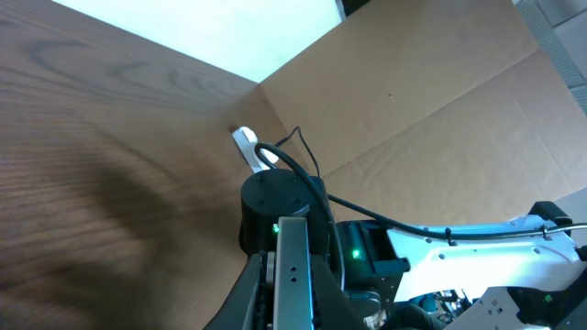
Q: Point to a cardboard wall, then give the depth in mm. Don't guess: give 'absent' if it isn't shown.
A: (431, 101), 931 millimetres
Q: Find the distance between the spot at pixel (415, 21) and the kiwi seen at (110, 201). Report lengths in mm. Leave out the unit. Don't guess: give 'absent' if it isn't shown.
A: absent
